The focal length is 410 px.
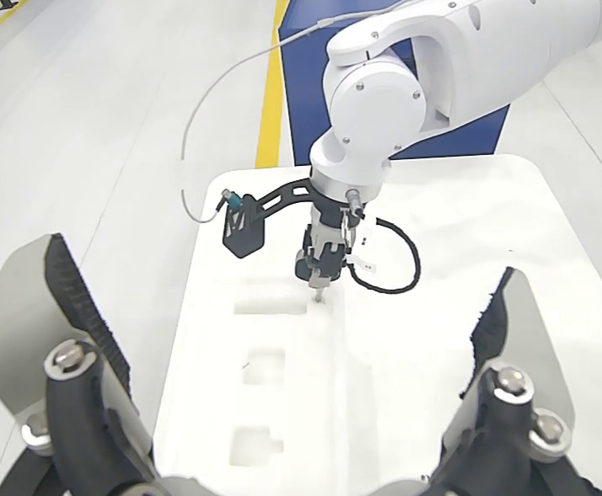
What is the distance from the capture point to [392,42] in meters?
0.309

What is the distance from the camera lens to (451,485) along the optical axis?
0.219 feet

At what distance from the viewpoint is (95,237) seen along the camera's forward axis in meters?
1.546

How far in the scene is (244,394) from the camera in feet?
1.527

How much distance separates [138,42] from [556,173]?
2585 millimetres

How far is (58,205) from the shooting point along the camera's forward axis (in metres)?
1.674

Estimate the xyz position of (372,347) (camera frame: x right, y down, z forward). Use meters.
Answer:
(0.092, 0.129, 0.526)

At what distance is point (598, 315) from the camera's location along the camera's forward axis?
20.73 inches

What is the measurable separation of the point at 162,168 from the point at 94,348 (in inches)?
72.06

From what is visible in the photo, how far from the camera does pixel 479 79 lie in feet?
1.041

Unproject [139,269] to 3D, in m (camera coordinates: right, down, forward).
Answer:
(-0.578, 0.078, 1.429)

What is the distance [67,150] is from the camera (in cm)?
192.8

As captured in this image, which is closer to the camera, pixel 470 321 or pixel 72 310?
pixel 72 310

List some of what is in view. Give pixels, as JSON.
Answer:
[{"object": "blue cabinet", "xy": [316, 18]}]

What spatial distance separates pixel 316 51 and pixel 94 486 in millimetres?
735

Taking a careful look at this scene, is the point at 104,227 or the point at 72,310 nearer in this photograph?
the point at 72,310

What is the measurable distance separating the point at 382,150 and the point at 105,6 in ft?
12.317

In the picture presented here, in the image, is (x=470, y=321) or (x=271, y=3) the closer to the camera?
(x=470, y=321)
